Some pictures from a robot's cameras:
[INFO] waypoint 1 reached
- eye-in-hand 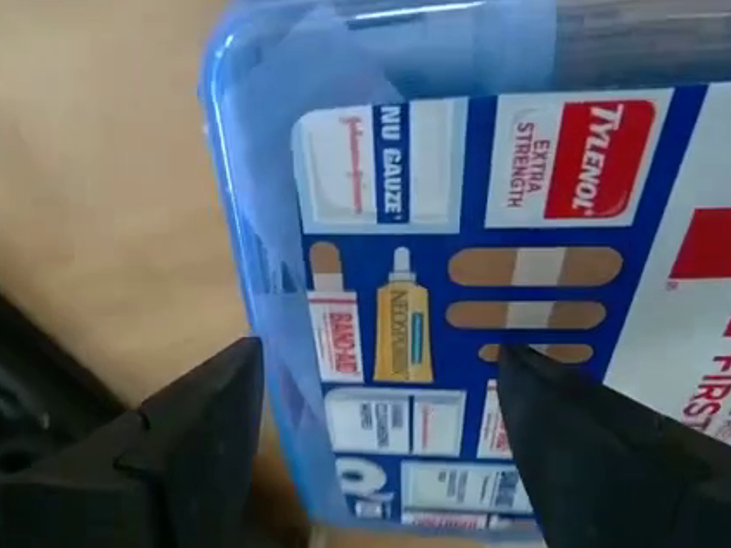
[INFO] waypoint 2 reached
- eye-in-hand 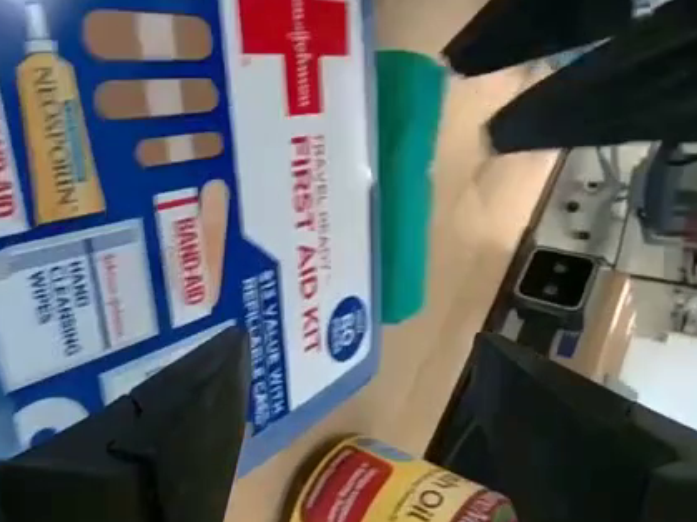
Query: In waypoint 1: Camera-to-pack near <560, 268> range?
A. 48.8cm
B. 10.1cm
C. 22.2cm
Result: B. 10.1cm
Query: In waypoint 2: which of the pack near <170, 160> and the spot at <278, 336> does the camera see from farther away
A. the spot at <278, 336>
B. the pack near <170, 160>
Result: A. the spot at <278, 336>
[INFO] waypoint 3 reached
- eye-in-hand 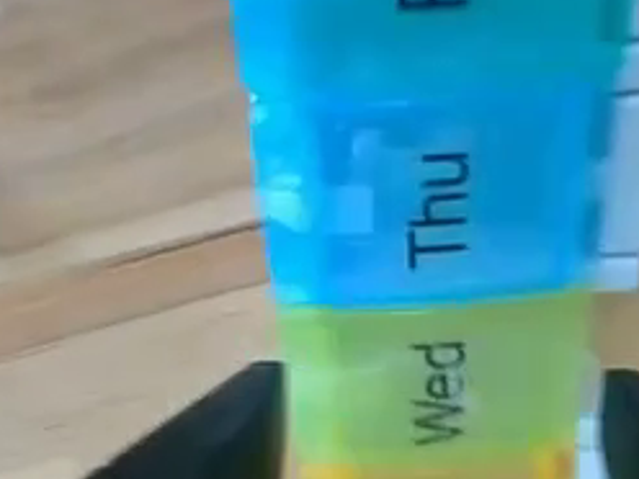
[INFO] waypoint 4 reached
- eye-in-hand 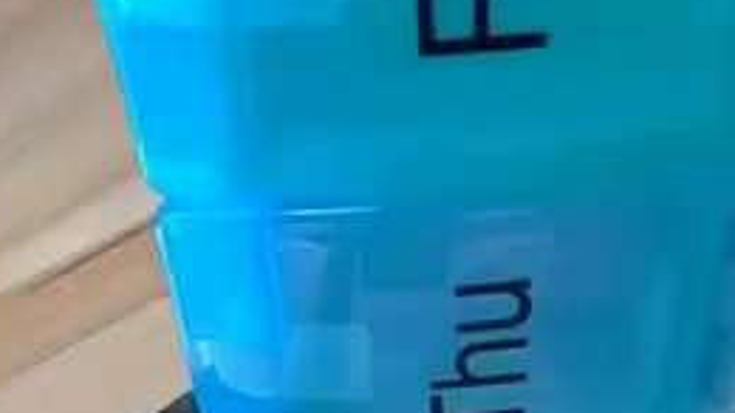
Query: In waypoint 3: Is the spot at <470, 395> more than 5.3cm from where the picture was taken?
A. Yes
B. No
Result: A. Yes
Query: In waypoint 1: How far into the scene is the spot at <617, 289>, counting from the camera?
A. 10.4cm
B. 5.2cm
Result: A. 10.4cm
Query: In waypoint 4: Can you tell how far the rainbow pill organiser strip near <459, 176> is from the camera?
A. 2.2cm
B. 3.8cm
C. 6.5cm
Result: C. 6.5cm
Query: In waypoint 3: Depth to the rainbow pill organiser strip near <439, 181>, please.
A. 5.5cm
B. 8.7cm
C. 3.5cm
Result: B. 8.7cm
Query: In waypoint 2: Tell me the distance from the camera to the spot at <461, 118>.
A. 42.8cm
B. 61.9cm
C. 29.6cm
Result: C. 29.6cm
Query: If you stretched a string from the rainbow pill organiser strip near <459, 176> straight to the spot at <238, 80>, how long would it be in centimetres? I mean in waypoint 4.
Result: 1.6cm
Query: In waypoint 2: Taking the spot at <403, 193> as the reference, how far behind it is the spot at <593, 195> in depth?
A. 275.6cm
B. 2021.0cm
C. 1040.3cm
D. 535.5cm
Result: A. 275.6cm
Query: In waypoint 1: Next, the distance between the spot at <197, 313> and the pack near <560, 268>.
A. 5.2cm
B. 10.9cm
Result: B. 10.9cm
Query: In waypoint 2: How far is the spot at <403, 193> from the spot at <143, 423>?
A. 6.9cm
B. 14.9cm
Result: B. 14.9cm
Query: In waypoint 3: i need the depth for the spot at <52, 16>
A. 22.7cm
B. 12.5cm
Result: B. 12.5cm
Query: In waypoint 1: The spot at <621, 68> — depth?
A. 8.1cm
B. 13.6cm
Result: A. 8.1cm
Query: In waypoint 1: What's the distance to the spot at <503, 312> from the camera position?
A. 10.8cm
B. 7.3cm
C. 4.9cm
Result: A. 10.8cm
